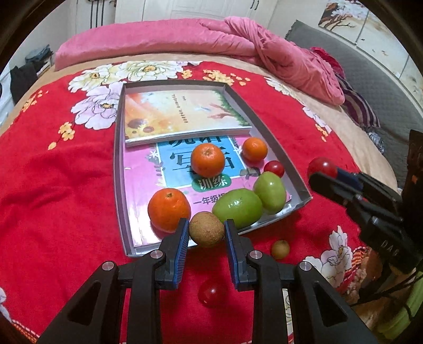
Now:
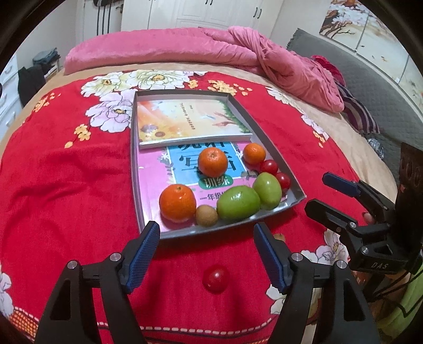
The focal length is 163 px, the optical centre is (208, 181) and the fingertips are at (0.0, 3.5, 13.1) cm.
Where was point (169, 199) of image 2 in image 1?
[160, 207]
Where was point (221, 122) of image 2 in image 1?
[217, 114]
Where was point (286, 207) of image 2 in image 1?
[290, 210]
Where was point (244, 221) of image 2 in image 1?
[244, 230]
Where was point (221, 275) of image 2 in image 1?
[219, 291]
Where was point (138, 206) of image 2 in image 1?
[123, 214]
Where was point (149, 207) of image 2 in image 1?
[136, 215]
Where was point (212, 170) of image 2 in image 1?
[207, 170]
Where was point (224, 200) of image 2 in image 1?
[221, 207]
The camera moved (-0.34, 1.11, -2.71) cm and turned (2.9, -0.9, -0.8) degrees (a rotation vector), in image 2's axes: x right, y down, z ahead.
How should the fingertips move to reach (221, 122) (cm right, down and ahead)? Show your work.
In image 1: (217, 114)
Lens distortion: small
Corrected for the turn = (217, 114) rotated by (-2.9, 0.9, 0.8) degrees = (220, 124)
Parallax in y = 124 - 122 = 2 px, too small to triangulate
Depth by eye ≈ 30.4 cm
Right of the camera ≈ 2.6 cm
Down from the camera ≈ -11.4 cm
Offset = (right, down, depth) - fingertips = (2.6, -11.4, 30.4) - (0.0, 3.5, 13.1) = (2.6, -14.9, 17.3) cm
Is that point where the fingertips would close? no
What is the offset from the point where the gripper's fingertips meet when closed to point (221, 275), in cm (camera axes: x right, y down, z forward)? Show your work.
In image 1: (219, 291)
Lens distortion: too large to triangulate
Depth by eye ≈ 14.9 cm
Right of the camera ≈ 1.4 cm
Down from the camera ≈ 9.7 cm
Offset = (right, down, depth) - fingertips = (1.4, 9.7, 14.9) - (0.0, 3.5, 13.1) = (1.4, 6.2, 1.8) cm
Is that point where the fingertips would close? no
